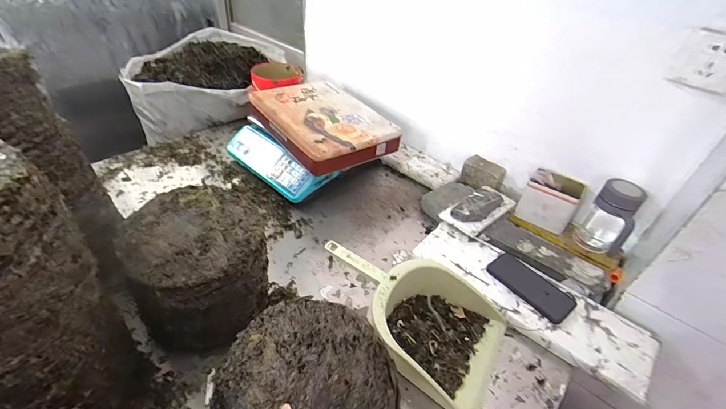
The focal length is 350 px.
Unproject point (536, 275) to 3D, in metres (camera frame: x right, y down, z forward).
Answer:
(0.374, 0.153, 0.746)

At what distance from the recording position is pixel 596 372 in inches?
23.63

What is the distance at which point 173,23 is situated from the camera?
1.59 metres

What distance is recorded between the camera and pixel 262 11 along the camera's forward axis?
5.437ft

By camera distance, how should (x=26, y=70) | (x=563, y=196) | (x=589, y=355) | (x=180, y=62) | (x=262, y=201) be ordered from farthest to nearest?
(x=180, y=62), (x=262, y=201), (x=563, y=196), (x=589, y=355), (x=26, y=70)

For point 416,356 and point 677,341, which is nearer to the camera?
point 416,356

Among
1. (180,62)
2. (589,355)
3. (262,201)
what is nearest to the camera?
(589,355)

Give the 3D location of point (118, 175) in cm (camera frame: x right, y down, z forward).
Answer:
(-66.3, -8.0, 93.7)

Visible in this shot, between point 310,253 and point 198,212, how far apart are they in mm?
283

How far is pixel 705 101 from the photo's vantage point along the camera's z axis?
0.63 m

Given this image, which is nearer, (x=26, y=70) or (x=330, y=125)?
(x=26, y=70)

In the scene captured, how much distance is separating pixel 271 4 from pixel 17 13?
919 mm

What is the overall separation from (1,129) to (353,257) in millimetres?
539

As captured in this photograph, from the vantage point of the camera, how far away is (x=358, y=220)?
88.8 cm

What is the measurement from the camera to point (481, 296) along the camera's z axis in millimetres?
671

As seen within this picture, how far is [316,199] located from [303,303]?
56.5 cm

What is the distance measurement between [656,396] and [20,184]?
1.14 m

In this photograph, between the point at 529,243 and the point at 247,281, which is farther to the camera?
the point at 529,243

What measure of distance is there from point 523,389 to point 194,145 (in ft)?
3.56

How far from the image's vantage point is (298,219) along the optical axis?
0.87 m

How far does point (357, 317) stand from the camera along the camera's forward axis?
1.203 ft

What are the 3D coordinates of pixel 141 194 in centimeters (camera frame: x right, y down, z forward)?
(-57.3, -2.6, 89.2)

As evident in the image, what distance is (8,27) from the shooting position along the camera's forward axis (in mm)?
1193
